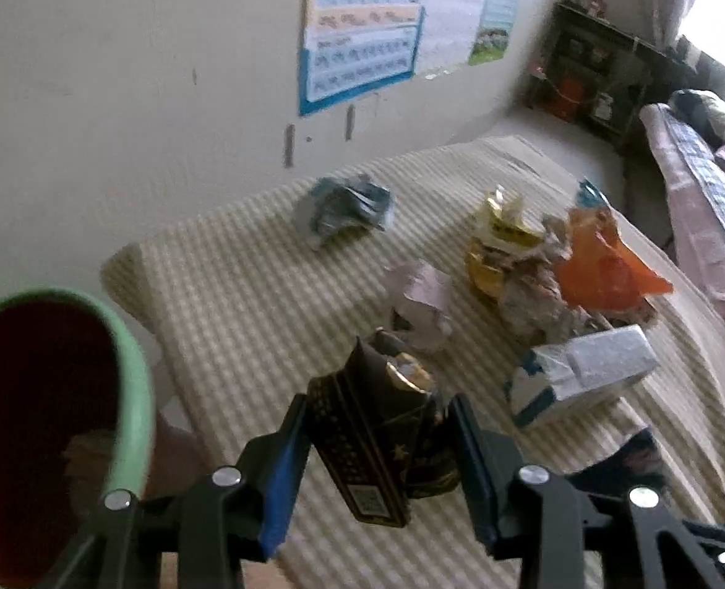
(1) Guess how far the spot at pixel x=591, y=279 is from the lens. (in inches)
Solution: 10.4
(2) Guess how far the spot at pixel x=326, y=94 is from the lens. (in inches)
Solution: 24.6
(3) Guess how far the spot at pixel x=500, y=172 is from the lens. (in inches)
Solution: 17.6
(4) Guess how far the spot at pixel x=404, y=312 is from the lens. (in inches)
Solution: 9.9
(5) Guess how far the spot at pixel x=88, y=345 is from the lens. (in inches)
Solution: 9.7
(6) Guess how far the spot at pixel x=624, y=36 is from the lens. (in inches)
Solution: 57.0
